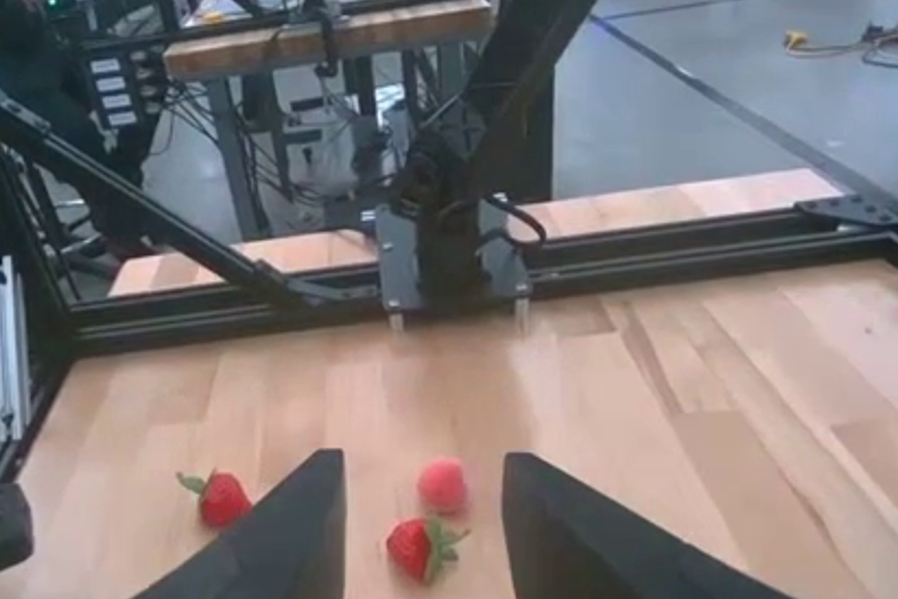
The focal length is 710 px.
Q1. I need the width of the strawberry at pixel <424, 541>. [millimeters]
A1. It's about 42 mm across.

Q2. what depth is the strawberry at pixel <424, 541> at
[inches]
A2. Depth: 15.6 in.

